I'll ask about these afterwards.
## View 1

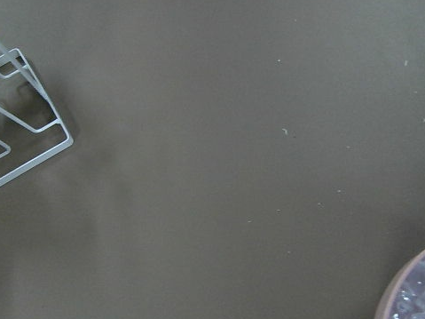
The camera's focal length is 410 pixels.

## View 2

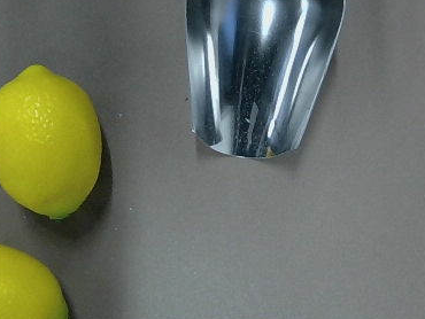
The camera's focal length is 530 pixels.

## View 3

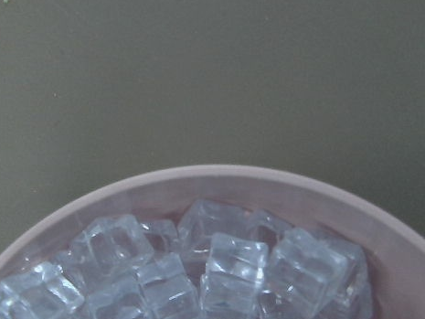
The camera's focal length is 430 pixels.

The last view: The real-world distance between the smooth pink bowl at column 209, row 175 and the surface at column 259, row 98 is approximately 0.11 metres.
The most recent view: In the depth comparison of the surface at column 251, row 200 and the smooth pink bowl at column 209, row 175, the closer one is the smooth pink bowl at column 209, row 175.
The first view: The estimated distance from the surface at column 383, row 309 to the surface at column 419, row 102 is 0.25 metres.
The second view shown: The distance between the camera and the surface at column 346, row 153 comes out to 0.36 metres.
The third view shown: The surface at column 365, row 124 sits 0.24 metres from the camera.
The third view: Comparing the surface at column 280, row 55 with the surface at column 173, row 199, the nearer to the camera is the surface at column 173, row 199.
